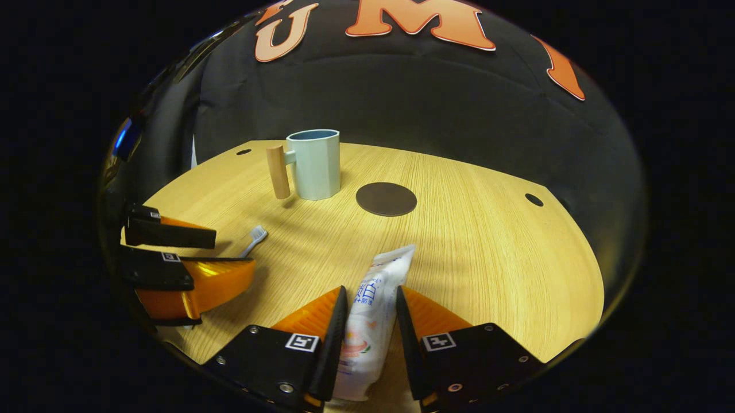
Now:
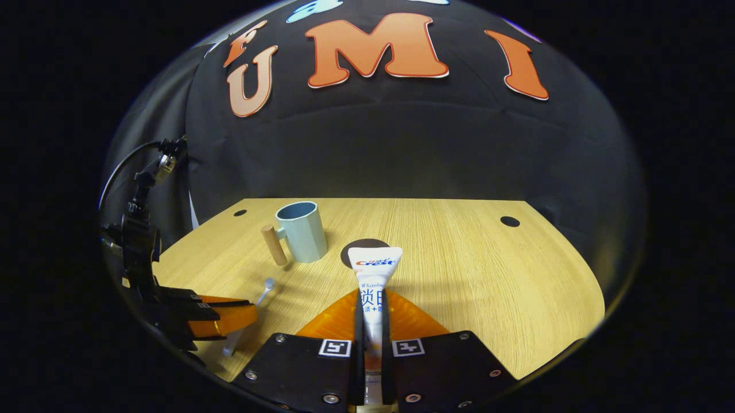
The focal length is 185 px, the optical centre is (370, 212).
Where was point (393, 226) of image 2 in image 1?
[417, 176]
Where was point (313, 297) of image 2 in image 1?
[320, 239]
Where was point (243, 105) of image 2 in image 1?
[268, 52]
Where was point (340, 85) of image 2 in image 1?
[380, 37]
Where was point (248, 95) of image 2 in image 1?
[276, 43]
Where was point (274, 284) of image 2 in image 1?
[269, 222]
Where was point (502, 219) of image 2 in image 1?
[526, 195]
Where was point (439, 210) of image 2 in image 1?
[465, 172]
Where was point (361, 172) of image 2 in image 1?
[386, 121]
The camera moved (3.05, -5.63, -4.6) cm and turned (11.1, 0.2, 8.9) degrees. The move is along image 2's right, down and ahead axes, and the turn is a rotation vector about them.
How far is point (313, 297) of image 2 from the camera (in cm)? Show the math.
Match in image 1: (320, 239)
Lens distortion: too large to triangulate
Estimated depth ≈ 22.6 cm
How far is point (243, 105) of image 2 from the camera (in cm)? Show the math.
Match in image 1: (268, 52)
Lens distortion: too large to triangulate
Estimated depth ≈ 43.2 cm
